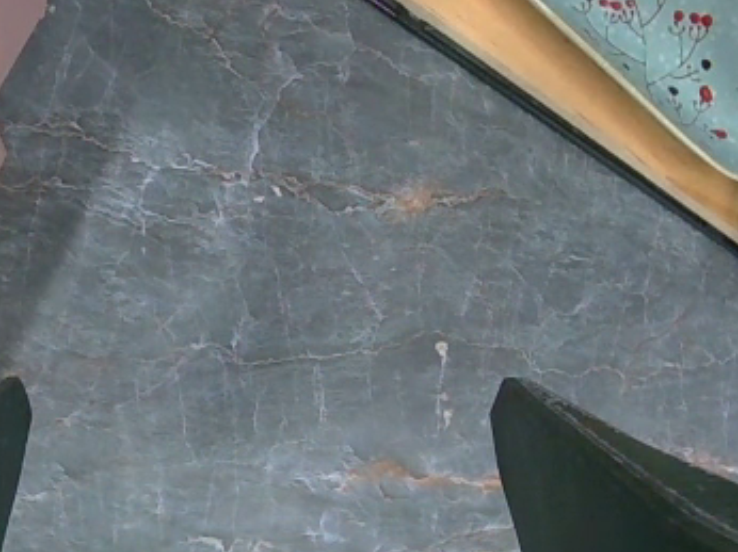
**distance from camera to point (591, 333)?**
Measured from the camera, point (591, 333) is 33.9cm away.

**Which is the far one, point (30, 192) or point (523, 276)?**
From the camera's viewpoint, the farther of point (30, 192) and point (523, 276) is point (523, 276).

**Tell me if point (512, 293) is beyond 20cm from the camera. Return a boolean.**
true

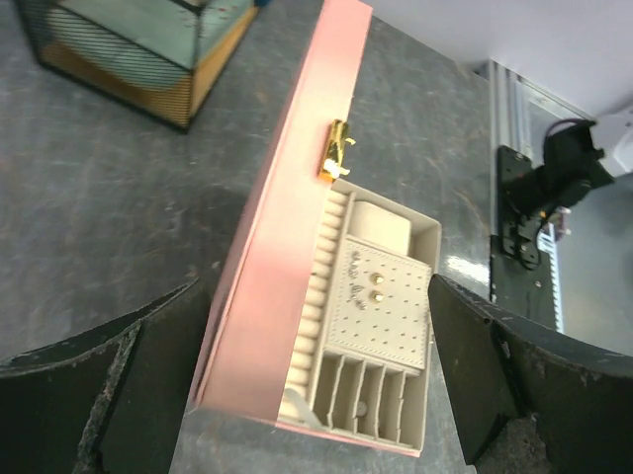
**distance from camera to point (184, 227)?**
Measured from the camera, point (184, 227) is 39.2cm away.

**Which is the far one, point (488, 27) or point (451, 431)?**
From the camera's viewpoint, the farther of point (488, 27) and point (451, 431) is point (488, 27).

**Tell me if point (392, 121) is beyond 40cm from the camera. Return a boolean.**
true

